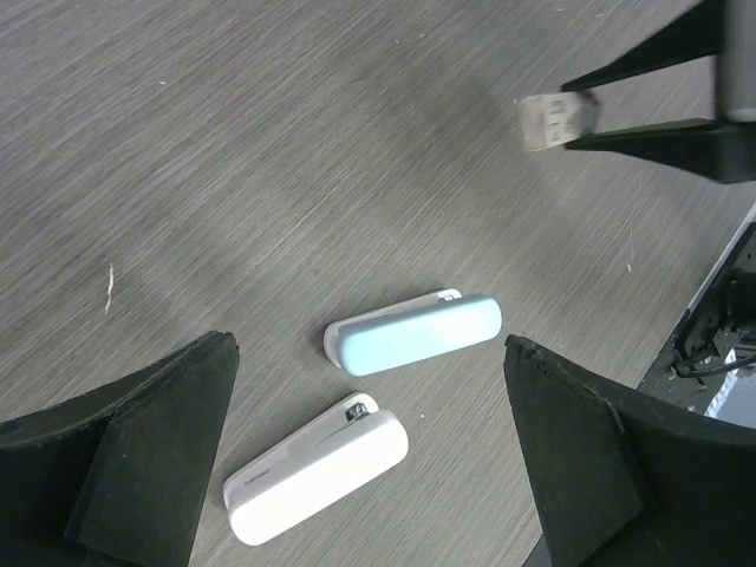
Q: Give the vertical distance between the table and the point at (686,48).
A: Approx. 15.3 cm.
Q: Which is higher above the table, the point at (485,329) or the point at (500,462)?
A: The point at (485,329).
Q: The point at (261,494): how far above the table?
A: Approx. 3.9 cm.
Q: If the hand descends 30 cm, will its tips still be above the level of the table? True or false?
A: False.
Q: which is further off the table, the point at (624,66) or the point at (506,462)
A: The point at (624,66).
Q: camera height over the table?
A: Approx. 27.6 cm.
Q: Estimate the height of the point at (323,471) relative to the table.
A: Approx. 4.8 cm.
